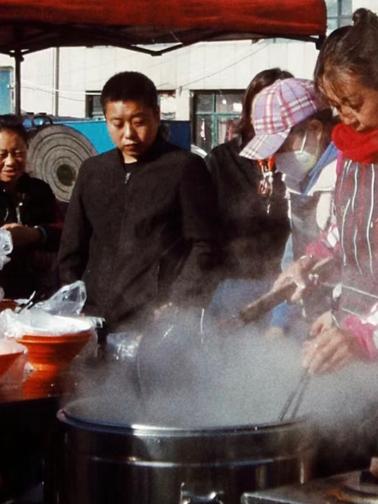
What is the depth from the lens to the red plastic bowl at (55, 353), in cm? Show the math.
Edge pixels: (17, 340), (93, 335)
Real size parallel to the image plane ≈ 20.9 cm
Apparent size = √((93 - 17)² + (340 - 335)²) = 76 px
Focal length ≈ 1200 px
Distance = focal length × real size / apparent size = 1200 × 20.9 / 76 = 330.0 cm
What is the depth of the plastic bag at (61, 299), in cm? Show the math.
Edge pixels: (38, 309), (82, 281)
Real size parallel to the image plane ≈ 15.4 cm
Apparent size = √((82 - 38)² + (309 - 281)²) = 52 px
Distance = focal length × real size / apparent size = 1200 × 15.4 / 52 = 355.4 cm
